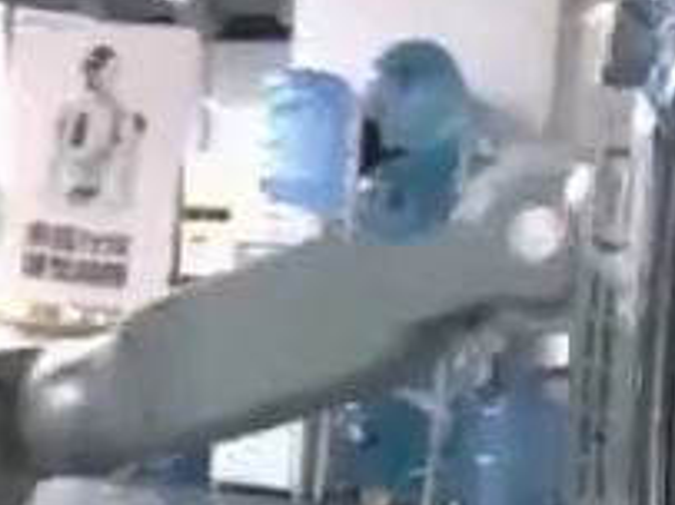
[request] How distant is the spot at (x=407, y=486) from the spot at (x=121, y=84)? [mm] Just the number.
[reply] 1345
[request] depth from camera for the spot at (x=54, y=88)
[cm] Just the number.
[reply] 310.6
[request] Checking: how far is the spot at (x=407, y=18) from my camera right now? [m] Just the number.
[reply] 3.552
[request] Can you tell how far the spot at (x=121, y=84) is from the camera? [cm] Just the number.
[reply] 314.2
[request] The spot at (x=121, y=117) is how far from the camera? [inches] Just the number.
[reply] 123.2
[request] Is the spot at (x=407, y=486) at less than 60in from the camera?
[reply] No
